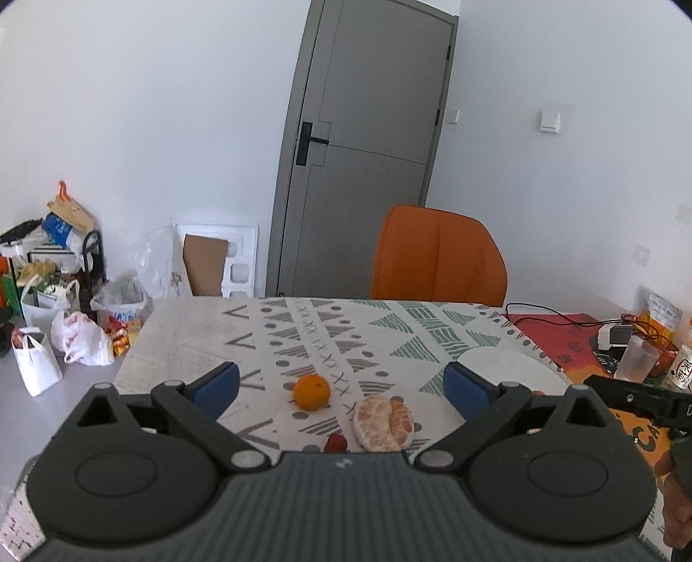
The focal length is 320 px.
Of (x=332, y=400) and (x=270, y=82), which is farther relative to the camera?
(x=270, y=82)

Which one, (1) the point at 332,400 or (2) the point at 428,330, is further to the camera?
(2) the point at 428,330

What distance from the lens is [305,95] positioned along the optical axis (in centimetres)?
142.6

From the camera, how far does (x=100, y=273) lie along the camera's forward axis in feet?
4.674

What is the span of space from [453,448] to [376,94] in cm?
182.4

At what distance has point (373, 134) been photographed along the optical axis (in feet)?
5.293

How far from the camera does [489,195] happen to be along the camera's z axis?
1.334m

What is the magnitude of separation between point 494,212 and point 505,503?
1.464m

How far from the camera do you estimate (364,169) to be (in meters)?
1.690

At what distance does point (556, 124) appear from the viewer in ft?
2.982

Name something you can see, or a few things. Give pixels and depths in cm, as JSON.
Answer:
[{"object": "grey door", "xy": [368, 130], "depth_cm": 159.9}, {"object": "small red fruit", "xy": [335, 442], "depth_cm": 28.8}, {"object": "counter", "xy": [277, 333], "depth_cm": 47.2}, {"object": "orange chair", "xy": [437, 260], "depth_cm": 94.5}]

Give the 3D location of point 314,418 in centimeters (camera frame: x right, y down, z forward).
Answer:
(-3.3, 14.1, 33.3)

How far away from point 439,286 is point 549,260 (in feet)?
1.586

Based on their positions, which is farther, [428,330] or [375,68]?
[375,68]

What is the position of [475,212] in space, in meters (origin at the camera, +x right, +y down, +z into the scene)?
(0.630, -0.368, 1.433)

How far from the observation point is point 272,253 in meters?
1.748

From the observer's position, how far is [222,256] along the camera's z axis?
63.91 inches

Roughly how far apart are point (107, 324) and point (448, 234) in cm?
161.4
